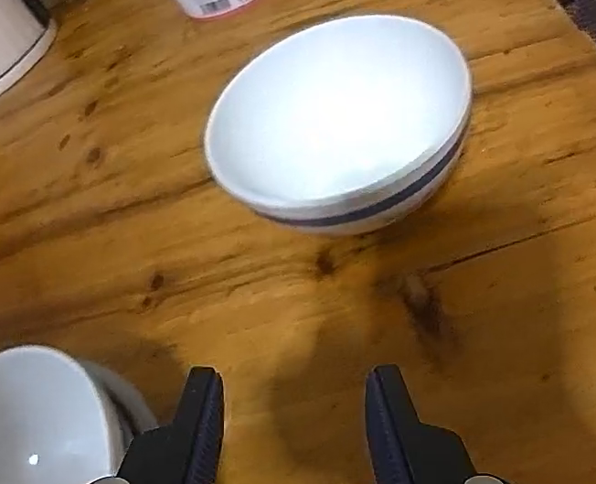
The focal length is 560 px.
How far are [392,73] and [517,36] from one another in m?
0.108

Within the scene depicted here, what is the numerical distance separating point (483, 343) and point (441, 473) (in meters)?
0.128

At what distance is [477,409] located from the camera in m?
0.190

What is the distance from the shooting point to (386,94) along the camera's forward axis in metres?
0.248

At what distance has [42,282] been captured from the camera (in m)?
0.316

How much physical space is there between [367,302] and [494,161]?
0.297 feet

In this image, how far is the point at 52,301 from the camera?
30.2 centimetres

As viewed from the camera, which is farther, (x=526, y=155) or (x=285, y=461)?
(x=526, y=155)

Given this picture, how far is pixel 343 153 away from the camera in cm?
25.5

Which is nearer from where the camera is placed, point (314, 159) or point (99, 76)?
point (314, 159)

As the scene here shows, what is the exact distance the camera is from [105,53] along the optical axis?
0.465 meters

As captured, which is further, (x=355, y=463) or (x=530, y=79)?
(x=530, y=79)

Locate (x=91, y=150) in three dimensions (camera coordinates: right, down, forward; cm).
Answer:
(-14.6, -6.5, 37.7)

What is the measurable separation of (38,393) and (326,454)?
0.373 ft

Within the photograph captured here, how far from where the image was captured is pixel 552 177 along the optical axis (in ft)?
0.766

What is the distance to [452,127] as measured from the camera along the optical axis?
0.189 metres

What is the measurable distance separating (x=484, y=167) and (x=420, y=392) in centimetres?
11.0

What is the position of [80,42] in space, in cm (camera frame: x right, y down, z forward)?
(-21.7, -19.9, 50.8)

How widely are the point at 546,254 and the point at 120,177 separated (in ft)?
0.837

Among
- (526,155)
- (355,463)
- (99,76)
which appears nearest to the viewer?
(355,463)

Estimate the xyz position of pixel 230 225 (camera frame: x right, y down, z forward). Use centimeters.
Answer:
(-3.4, -0.8, 28.6)

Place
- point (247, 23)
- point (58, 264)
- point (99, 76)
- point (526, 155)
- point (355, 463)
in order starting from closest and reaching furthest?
point (355, 463)
point (526, 155)
point (58, 264)
point (247, 23)
point (99, 76)

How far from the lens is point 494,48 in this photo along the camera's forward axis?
0.966 ft
